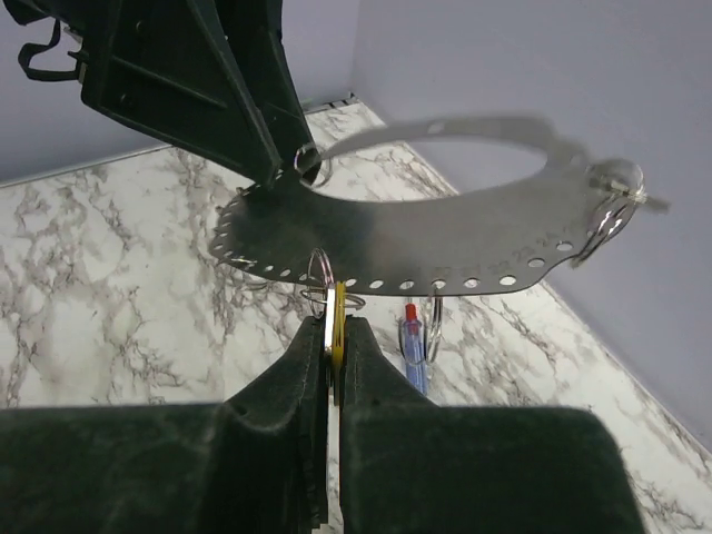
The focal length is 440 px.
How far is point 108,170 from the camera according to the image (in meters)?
0.65

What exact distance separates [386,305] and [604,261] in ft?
0.90

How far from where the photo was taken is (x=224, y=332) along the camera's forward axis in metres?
0.51

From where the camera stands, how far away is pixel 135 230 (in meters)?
0.59

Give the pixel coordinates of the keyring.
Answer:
(433, 323)

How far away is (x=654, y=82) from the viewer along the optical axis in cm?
41.9

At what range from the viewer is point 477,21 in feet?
1.87

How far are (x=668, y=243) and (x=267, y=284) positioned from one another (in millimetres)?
463

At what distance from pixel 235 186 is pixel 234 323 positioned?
240mm

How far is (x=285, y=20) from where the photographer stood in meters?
0.71

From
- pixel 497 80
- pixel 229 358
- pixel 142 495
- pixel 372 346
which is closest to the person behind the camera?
pixel 142 495

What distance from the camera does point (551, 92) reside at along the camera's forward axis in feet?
1.70

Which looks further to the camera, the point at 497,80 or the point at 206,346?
the point at 497,80

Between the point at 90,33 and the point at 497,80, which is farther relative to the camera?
the point at 497,80

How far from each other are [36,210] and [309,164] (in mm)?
550

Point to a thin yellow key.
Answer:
[338,306]

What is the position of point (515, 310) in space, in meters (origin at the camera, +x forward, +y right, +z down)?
(0.585, 0.210, 0.055)

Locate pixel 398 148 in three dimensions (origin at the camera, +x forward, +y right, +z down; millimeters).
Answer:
(769, 69, -215)

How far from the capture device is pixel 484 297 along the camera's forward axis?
0.59m
